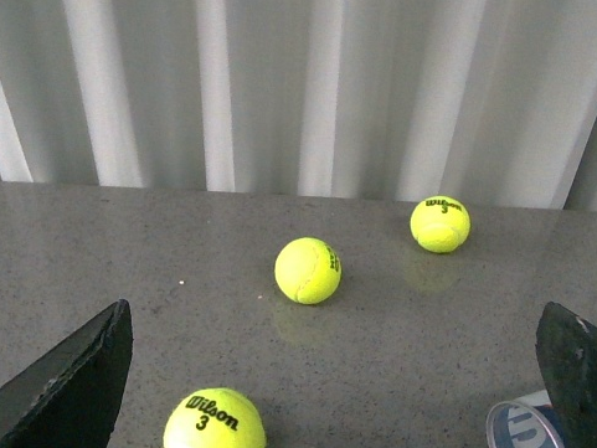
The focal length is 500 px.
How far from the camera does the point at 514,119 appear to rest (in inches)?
26.29

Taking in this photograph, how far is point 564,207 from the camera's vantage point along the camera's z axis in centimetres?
74.4

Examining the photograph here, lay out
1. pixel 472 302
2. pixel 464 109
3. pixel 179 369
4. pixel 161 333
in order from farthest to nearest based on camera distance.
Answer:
pixel 464 109 > pixel 472 302 > pixel 161 333 > pixel 179 369

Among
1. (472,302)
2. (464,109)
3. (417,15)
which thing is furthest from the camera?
(464,109)

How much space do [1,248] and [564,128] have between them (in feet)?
2.336

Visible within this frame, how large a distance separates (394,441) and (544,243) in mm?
393

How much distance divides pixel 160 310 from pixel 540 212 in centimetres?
55.2

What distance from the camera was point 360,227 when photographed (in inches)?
25.68

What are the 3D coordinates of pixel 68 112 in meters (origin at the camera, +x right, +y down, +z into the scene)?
(-0.316, -0.154, 0.669)

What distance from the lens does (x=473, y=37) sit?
0.593 metres

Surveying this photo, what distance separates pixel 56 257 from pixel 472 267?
18.93 inches

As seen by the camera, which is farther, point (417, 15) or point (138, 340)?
point (417, 15)

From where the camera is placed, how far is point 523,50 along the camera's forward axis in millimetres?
617

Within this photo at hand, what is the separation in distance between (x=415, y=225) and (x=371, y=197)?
0.475ft

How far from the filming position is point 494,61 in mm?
623

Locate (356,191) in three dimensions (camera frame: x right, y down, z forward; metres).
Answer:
(0.085, -0.047, 0.730)

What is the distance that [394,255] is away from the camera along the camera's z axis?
23.77 inches

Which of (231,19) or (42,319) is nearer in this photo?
(42,319)

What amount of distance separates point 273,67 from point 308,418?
1.400 ft

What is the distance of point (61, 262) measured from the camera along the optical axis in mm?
543

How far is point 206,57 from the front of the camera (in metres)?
0.603

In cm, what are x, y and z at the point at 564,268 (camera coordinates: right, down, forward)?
(32.1, 5.4, 60.6)

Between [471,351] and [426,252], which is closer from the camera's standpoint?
[471,351]
